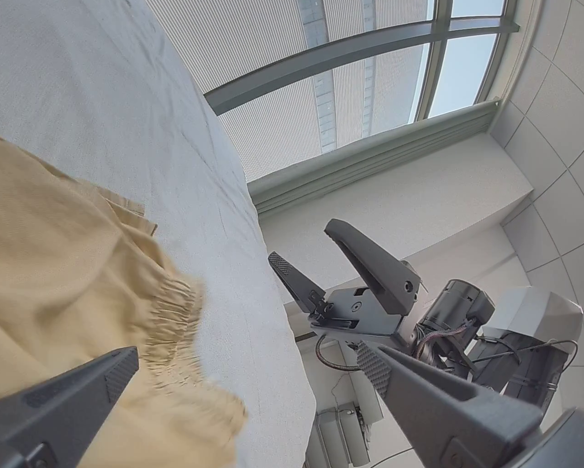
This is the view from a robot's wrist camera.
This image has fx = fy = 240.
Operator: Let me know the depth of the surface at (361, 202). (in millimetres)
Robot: Around 2006 mm.
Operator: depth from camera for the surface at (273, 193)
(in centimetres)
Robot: That's 182.1 cm.
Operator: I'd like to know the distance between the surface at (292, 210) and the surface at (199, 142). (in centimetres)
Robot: About 148.8 cm, straight-line.
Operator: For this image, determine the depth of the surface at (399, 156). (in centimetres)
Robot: 196.0 cm or so.
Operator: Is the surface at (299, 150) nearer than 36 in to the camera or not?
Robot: no
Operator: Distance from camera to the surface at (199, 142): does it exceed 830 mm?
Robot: no
